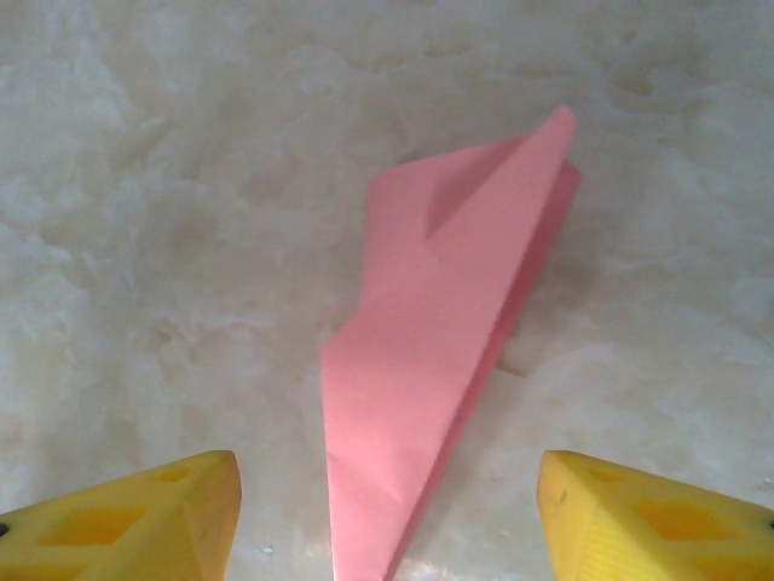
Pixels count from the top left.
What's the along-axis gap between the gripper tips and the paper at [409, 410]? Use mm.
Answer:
roughly 61 mm
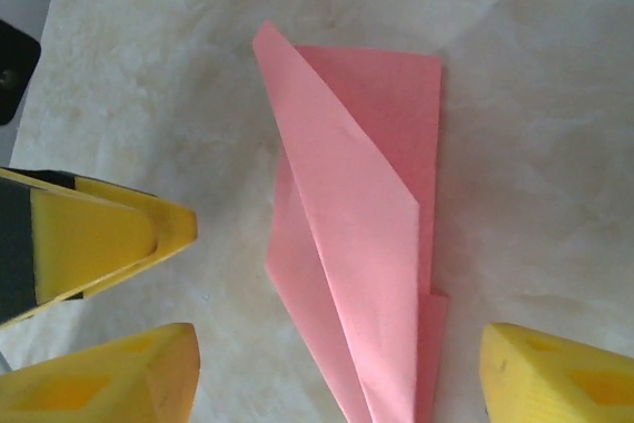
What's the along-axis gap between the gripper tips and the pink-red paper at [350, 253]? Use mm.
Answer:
roughly 73 mm
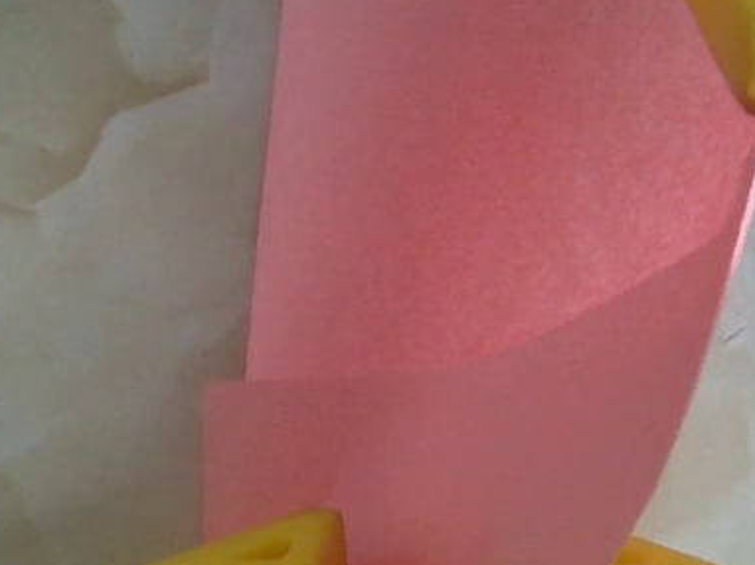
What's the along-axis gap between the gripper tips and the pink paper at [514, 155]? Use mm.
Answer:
roughly 42 mm
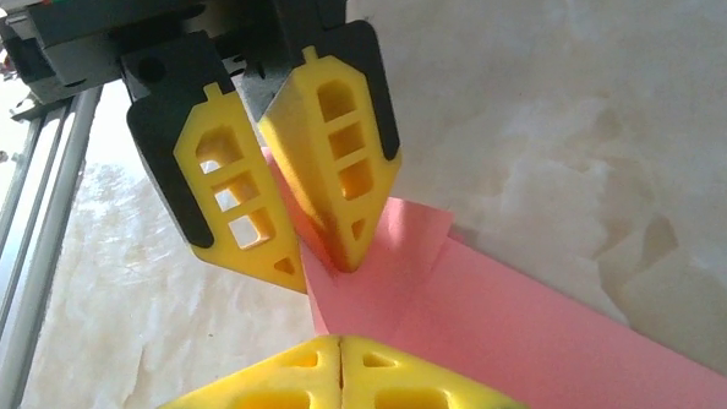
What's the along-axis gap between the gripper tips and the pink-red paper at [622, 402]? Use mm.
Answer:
roughly 12 mm
